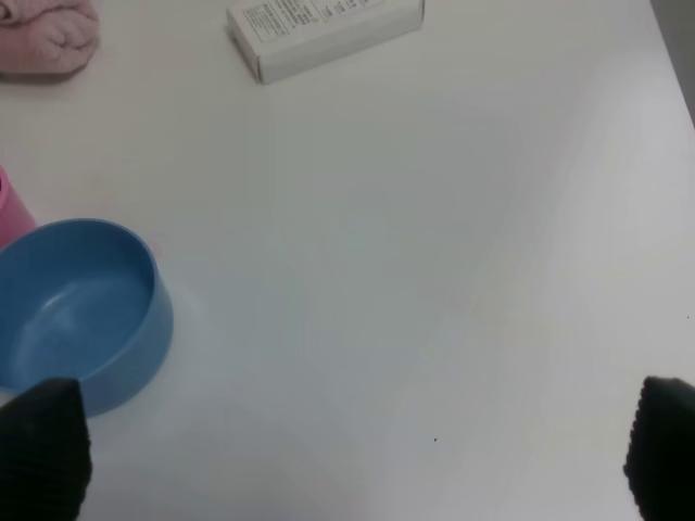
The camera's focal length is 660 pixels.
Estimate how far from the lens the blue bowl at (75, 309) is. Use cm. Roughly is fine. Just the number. 43
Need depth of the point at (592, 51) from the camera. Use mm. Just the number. 570
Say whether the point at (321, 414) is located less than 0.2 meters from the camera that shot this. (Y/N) N.
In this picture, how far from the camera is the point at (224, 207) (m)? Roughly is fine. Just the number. 0.48
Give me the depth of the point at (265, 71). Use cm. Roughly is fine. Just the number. 54
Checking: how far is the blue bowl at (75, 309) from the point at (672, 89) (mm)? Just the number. 481
